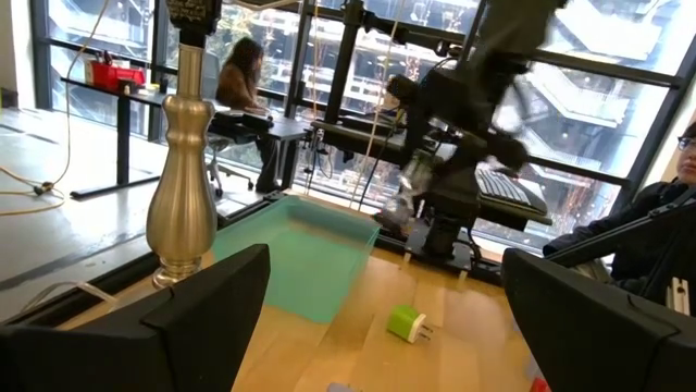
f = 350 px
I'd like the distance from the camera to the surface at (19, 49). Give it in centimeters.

I'd say 378.6 cm.

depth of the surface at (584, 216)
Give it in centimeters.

Roughly 315.6 cm from the viewpoint.

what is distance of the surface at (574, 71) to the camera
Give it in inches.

It's about 113.9 in away.

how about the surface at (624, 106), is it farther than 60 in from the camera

Yes.

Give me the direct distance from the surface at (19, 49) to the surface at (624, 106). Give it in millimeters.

About 5971 mm.

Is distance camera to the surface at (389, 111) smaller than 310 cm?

Yes.

